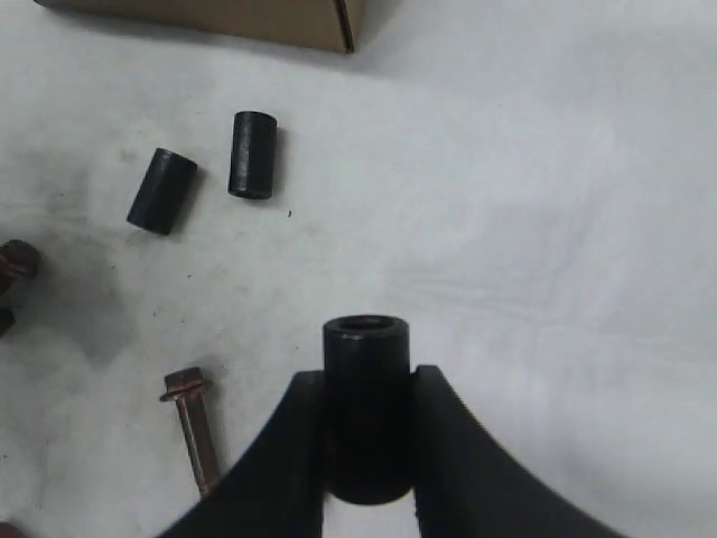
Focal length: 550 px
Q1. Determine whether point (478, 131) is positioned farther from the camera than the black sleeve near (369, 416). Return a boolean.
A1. true

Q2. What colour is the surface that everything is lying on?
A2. The surface is a pale greyish white.

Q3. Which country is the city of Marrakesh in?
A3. Marrakesh is in Morocco.

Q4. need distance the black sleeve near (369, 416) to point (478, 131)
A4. About 6.3 inches.

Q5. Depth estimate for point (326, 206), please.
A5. Its depth is about 9.3 inches.

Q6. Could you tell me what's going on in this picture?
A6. A dark gripper holds a black cylinder above a pale surface, where two more black cylinders, some brownish bolts and part of a cardboard-like box can be seen.

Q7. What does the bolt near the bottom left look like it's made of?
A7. It looks like it's made of metal, with a brownish, rusty finish.

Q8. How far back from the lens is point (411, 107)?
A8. Its depth is about 9.4 inches.

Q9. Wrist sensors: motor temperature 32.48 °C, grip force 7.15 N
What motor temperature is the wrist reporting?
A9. The motor temperature is 32.48 °C.

